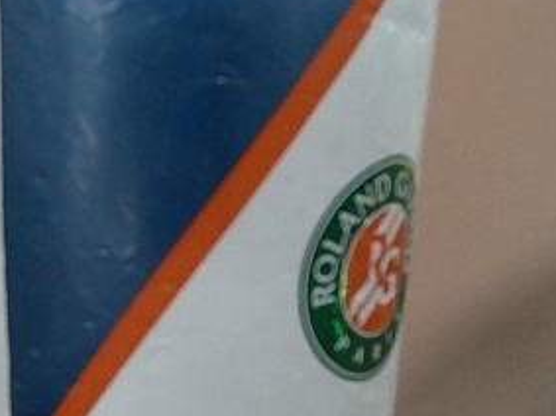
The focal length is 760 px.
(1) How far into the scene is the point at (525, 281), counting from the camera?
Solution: approximately 36.3 centimeters
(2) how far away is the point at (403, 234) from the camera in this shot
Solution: approximately 11.0 centimeters
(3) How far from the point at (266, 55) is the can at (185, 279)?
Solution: approximately 3.0 centimeters
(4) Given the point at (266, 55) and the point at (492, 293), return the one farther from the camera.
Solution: the point at (492, 293)
